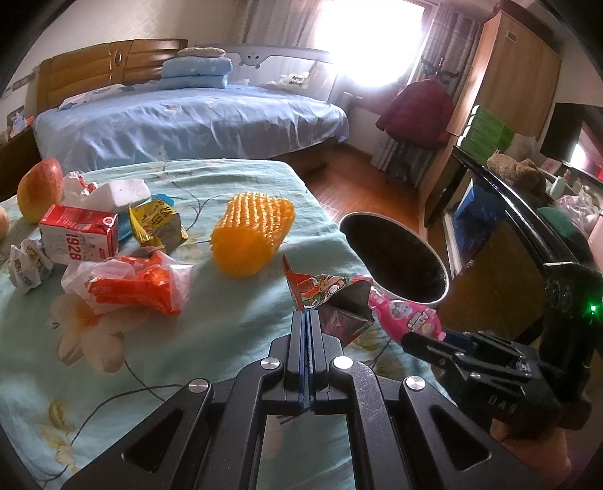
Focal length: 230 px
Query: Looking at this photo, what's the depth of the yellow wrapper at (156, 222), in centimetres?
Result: 17.2
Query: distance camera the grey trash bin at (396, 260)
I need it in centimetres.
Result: 42.5
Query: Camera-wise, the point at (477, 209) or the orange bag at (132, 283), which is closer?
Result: orange bag at (132, 283)
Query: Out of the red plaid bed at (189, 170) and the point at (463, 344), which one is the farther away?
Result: no red plaid bed in view
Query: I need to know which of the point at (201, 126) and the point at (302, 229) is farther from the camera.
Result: point at (201, 126)
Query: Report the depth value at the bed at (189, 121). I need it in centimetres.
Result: 46.7
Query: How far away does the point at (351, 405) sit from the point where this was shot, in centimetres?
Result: 6.1
